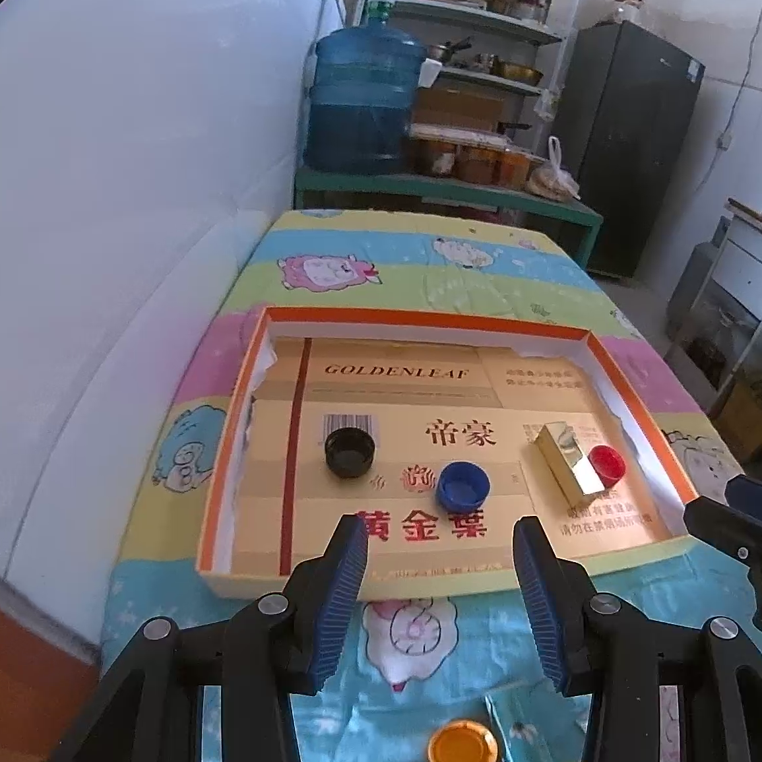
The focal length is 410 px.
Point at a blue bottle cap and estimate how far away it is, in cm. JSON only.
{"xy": [463, 485], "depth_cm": 24.8}
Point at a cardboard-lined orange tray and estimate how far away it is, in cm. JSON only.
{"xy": [441, 389], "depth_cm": 31.3}
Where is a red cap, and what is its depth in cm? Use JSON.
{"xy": [606, 461], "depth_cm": 28.0}
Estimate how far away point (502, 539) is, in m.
0.231
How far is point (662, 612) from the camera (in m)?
0.209
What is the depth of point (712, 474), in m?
0.311
